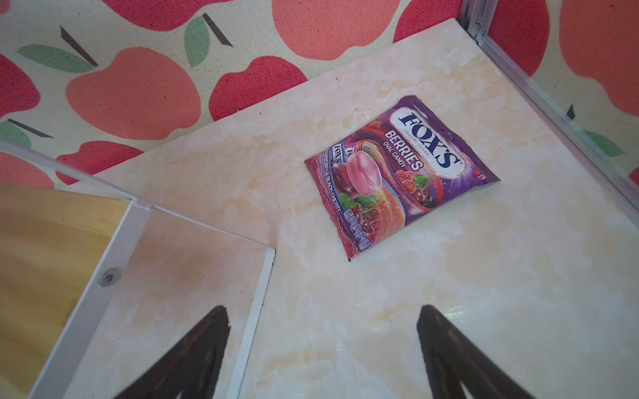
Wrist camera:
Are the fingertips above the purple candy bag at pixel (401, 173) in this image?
No.

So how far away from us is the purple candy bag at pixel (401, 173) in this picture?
Roughly 8.6 inches.

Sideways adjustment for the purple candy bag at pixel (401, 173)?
Right: 3.1 inches.

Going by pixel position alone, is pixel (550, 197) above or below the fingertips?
Above.

